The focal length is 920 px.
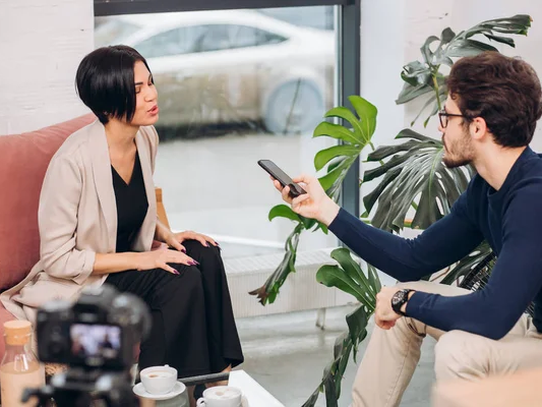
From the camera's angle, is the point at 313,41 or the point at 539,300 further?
the point at 313,41

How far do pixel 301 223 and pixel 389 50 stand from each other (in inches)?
43.7

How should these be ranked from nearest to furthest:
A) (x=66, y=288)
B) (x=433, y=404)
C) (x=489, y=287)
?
(x=433, y=404) → (x=489, y=287) → (x=66, y=288)

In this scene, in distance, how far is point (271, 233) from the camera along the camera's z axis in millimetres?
3967

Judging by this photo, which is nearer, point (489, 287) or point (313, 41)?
point (489, 287)

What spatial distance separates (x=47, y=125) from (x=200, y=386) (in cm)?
147

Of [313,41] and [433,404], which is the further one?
[313,41]

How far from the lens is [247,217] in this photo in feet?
12.9

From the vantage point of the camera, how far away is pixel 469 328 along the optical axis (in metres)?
2.03

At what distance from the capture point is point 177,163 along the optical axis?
12.4 feet

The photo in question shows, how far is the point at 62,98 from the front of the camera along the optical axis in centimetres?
325

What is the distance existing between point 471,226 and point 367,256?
274 mm

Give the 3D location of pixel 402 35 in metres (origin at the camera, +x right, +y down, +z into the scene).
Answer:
(0.52, -0.67, 3.67)

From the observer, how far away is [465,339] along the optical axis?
2020 mm

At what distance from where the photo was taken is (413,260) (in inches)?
92.4

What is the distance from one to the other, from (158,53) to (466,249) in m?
1.77

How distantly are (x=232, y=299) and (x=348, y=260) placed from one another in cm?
94

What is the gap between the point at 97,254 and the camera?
2.61 m

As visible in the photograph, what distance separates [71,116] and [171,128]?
1.82 ft

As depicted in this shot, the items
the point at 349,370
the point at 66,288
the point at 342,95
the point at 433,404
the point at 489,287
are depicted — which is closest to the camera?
the point at 433,404

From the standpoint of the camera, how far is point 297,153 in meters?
3.98

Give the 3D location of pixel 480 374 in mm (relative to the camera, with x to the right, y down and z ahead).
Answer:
(457, 374, 2003)

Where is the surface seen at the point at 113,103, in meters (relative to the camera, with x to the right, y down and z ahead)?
(-0.45, -0.29, 2.62)
